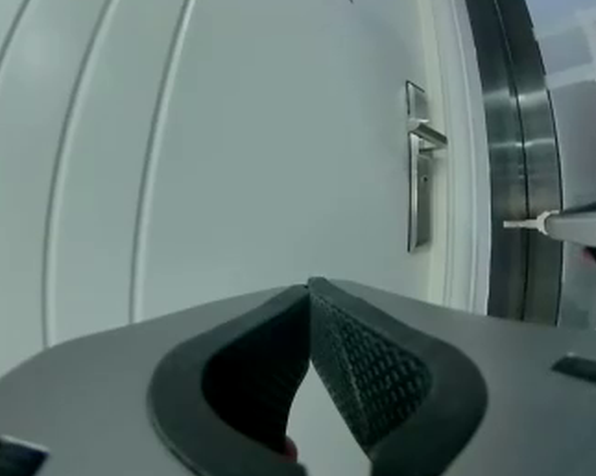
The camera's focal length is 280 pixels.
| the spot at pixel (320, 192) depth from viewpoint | 0.363 meters |
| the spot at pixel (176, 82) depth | 0.236 meters |
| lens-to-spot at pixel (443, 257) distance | 0.534 meters |
